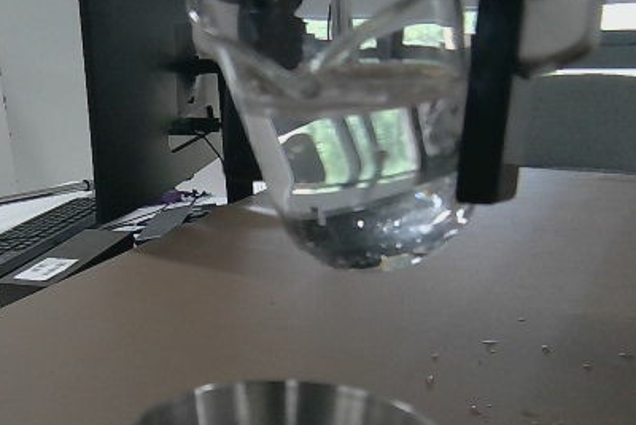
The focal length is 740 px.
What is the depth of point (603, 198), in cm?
98.0
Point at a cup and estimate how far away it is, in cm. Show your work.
Location: (326, 10)
Edges: (228, 84), (465, 84)
Size in the image = 465 - 228 = 237 px
True size ≈ 4.7 cm
Distance = focal length * true size / size in the image = 740 * 4.7 / 237 = 14.7 cm
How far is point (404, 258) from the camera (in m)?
0.150
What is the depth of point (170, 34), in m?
1.009
